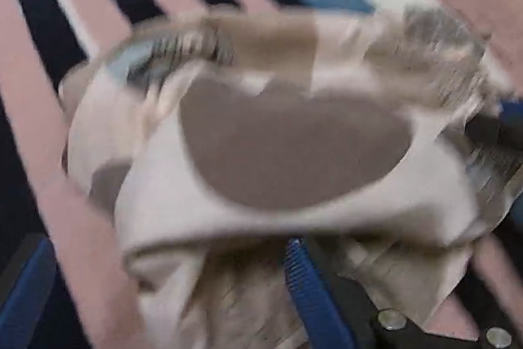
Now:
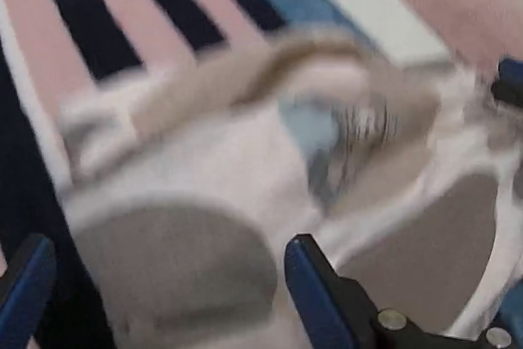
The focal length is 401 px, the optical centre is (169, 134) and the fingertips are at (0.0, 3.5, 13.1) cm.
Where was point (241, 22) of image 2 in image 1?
[265, 2]
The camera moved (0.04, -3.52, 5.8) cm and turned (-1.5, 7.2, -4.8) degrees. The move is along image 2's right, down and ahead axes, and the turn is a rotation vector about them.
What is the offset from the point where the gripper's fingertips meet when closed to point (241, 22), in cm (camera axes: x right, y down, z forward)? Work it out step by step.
Same point in image 1: (265, 2)
Lens distortion: too large to triangulate
Estimated depth ≈ 27.2 cm
Right of the camera ≈ 5.1 cm
Down from the camera ≈ -7.9 cm
From the fingertips = (right, down, depth) - fingertips = (5.1, -7.9, 27.2) - (0.0, 3.5, 13.1) = (5.1, -11.4, 14.1) cm
Would closing now pinch that exact spot? no
